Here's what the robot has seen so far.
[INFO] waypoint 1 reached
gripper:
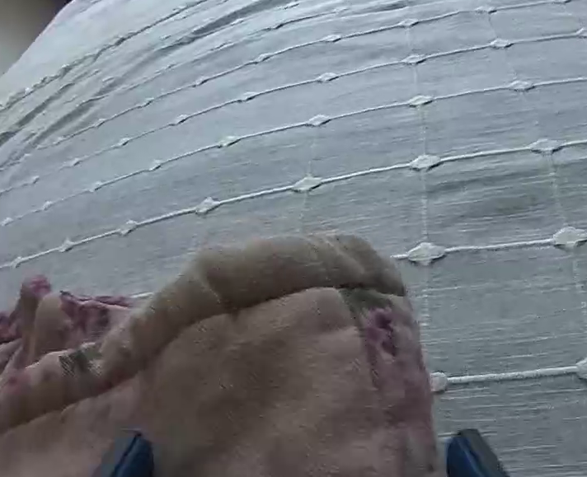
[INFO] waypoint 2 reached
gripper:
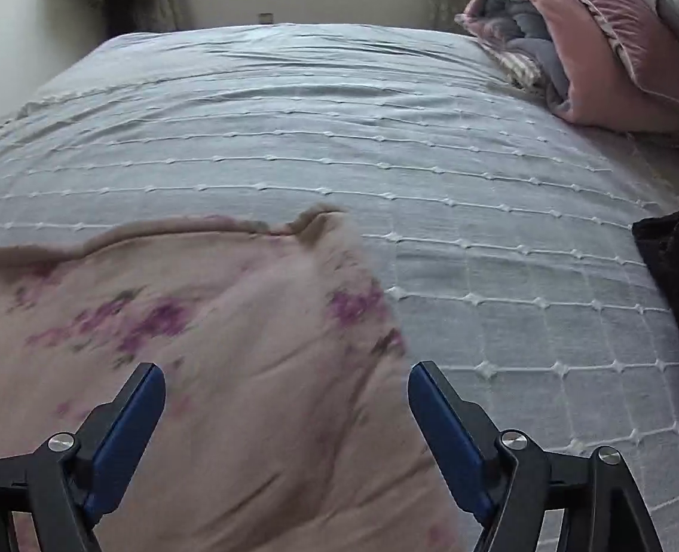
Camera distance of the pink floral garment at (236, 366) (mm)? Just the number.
225
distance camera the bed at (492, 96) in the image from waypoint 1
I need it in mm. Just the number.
311
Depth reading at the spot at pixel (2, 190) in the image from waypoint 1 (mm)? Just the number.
583
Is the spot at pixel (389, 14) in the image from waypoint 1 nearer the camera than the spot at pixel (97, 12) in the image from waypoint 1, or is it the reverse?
spot at pixel (389, 14) in the image from waypoint 1
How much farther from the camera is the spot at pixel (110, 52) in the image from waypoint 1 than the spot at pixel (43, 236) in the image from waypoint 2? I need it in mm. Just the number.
442
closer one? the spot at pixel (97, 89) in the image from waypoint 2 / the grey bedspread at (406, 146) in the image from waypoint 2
grey bedspread at (406, 146) in the image from waypoint 2
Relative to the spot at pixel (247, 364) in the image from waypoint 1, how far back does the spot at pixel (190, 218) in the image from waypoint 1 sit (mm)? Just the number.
221
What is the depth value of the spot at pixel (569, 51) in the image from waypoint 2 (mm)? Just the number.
541
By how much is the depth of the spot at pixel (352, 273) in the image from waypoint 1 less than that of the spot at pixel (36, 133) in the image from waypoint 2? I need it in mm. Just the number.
448
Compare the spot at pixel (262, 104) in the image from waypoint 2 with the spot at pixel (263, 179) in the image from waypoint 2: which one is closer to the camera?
spot at pixel (263, 179) in the image from waypoint 2
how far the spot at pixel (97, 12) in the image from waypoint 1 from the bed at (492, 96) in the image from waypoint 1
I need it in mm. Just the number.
1210
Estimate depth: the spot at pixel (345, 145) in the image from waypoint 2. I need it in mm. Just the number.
503
